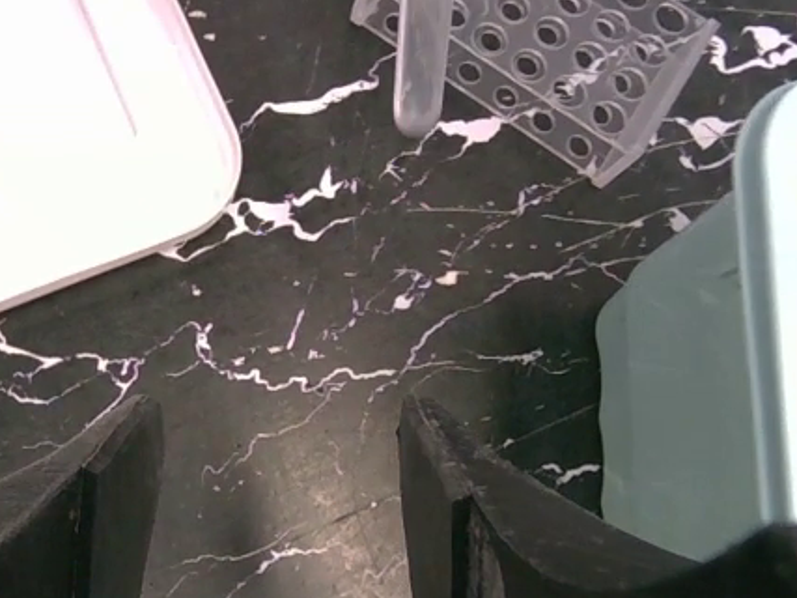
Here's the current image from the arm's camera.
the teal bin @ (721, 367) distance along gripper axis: 4.8 centimetres
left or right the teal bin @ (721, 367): right
